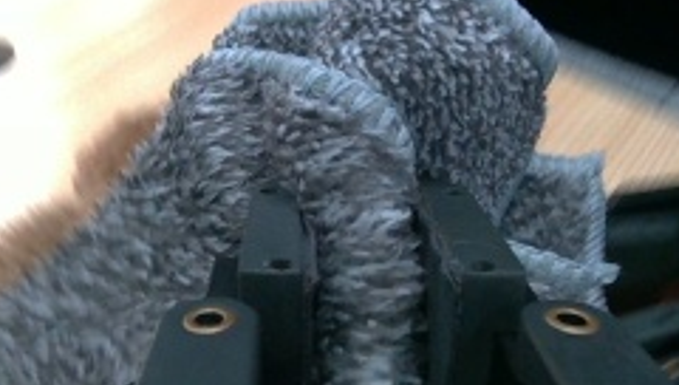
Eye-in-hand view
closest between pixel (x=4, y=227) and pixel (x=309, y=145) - Pixel (x=309, y=145).
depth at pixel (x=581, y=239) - 145 mm.
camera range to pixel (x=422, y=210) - 101 mm.
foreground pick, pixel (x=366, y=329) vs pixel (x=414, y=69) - Pixel (x=366, y=329).
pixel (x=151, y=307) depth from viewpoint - 108 mm.
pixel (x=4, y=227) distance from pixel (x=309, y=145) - 241 mm.
